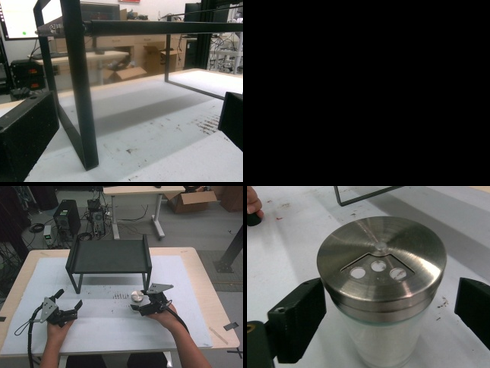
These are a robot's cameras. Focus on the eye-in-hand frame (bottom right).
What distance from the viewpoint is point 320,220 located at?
28.8 cm

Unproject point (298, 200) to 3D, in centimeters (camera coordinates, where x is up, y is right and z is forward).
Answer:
(16.5, -14.8, 35.6)

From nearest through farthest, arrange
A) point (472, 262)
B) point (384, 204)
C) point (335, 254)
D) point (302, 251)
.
point (335, 254), point (472, 262), point (302, 251), point (384, 204)

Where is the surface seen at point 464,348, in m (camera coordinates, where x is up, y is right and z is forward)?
(-0.058, 0.077, 0.128)

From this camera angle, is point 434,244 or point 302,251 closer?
point 434,244

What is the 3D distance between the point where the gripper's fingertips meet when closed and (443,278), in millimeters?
96

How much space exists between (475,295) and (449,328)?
71 millimetres

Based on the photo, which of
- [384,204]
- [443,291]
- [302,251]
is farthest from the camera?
[384,204]

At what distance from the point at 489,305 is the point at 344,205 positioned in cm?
30.6

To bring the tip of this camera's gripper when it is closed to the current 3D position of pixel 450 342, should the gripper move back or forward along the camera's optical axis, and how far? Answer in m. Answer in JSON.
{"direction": "forward", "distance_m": 0.020}

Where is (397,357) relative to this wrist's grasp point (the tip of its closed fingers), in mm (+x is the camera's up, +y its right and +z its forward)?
(-42, 4, -15)

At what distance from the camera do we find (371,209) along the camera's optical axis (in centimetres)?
30.1

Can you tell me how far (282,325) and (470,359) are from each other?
13.4cm

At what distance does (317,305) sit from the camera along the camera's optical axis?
0.279 ft

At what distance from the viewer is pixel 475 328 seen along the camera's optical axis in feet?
0.265

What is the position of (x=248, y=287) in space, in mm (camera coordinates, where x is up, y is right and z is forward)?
(-12, -139, 197)

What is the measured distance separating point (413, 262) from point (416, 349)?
10.1 cm

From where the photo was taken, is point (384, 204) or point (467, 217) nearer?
point (467, 217)

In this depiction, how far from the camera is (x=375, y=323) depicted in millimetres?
59

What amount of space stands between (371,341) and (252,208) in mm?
309

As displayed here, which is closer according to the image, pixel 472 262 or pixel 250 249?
pixel 472 262

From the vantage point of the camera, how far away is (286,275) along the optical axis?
20.4cm

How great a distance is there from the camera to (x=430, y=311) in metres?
0.153

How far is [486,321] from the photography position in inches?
2.88

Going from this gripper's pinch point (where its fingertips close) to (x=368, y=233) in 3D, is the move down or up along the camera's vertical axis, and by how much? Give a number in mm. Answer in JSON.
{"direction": "up", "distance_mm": 22}

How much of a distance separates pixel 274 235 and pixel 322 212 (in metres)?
0.094

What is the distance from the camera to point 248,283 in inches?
7.95
